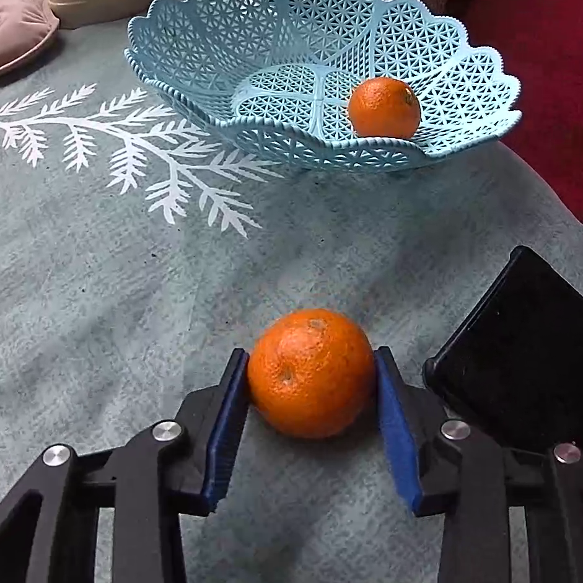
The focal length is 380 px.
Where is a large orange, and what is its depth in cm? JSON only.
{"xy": [313, 373], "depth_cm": 10.1}
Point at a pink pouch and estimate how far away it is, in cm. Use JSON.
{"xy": [27, 23], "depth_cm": 20.3}
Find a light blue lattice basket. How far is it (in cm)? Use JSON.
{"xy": [261, 60], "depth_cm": 23.7}
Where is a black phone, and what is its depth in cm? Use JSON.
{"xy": [536, 370], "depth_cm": 12.3}
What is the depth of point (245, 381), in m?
0.108
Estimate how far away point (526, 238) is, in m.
0.171
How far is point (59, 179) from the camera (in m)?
0.162
